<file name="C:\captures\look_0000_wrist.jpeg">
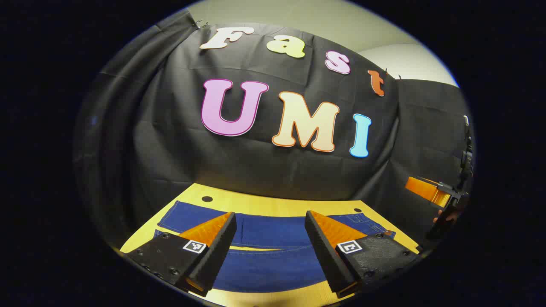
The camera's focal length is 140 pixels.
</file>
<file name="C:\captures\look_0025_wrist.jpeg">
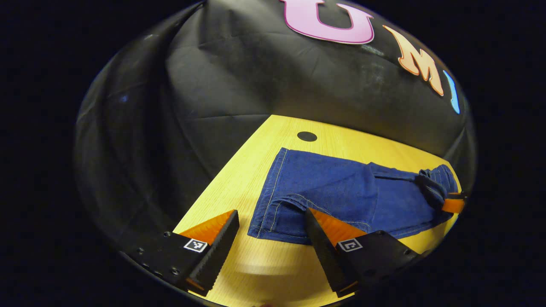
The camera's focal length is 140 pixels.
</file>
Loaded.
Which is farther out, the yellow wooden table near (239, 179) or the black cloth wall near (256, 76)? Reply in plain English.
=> That would be the black cloth wall.
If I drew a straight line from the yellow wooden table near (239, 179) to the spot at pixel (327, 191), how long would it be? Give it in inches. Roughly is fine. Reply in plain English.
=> It's about 6 inches.
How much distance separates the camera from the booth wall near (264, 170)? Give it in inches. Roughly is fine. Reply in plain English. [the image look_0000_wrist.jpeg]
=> It's 28 inches away.
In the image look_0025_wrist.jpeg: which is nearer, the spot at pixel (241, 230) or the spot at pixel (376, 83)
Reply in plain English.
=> Pretty sure it's the spot at pixel (241, 230).
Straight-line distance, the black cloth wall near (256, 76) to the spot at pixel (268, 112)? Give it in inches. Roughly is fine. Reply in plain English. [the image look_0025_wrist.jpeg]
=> approx 6 inches
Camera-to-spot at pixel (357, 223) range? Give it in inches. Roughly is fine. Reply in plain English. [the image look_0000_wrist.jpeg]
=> 20 inches.
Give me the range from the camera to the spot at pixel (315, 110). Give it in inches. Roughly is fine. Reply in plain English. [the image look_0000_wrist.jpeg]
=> Maybe 26 inches.
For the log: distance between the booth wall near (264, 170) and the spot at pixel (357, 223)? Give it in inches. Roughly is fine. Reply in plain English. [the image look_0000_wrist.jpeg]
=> About 23 inches.
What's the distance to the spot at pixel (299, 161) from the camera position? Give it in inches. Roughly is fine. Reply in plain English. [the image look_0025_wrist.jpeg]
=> Close to 10 inches.
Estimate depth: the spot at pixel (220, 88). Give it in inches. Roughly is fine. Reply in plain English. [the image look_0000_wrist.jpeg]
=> Estimated at 23 inches.
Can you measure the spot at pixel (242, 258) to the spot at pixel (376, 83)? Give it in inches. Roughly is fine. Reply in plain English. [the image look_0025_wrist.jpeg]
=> The distance is about 21 inches.
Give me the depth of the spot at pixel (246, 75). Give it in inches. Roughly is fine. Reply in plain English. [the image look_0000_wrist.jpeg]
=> 23 inches, roughly.
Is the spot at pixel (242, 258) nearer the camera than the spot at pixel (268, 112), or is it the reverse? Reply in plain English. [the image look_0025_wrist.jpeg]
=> The spot at pixel (242, 258).
